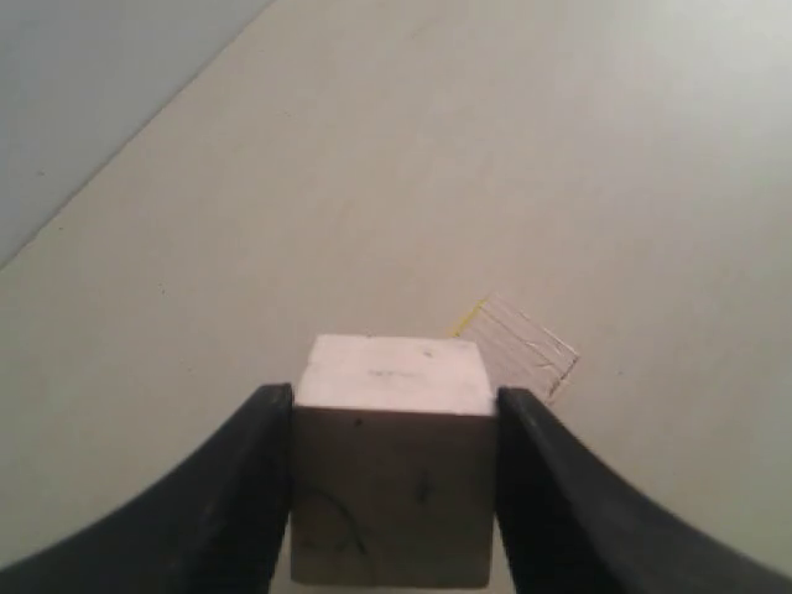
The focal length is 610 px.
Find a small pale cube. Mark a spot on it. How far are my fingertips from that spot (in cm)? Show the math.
Where the fingertips would meet: at (402, 431), depth ~ 12.0 cm
Small pale cube: at (394, 432), depth ~ 9.8 cm
Forward = object depth - fingertip depth = 9.8 - 12.0 = -2.2 cm
Right of the fingertips ~ -0.2 cm
Down from the fingertips ~ -0.5 cm
Total distance = sqrt(forward**2 + right**2 + down**2) = sqrt((-2.2)**2 + (-0.2)**2 + (-0.5)**2) = 2.3 cm
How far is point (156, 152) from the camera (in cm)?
54.5
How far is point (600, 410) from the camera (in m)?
0.448
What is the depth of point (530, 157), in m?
0.519
